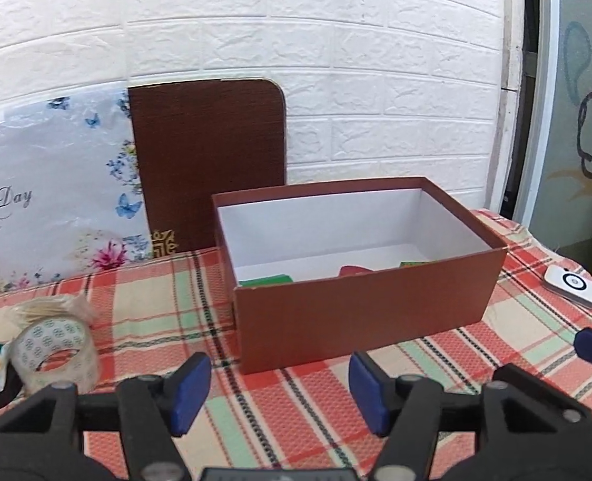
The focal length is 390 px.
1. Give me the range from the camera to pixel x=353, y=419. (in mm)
312
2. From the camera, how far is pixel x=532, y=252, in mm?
569
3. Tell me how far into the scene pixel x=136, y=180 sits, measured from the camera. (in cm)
49.5
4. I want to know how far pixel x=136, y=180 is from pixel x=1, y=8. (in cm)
32.6
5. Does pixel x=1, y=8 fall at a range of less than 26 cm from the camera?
No
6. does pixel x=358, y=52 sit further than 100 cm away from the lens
No
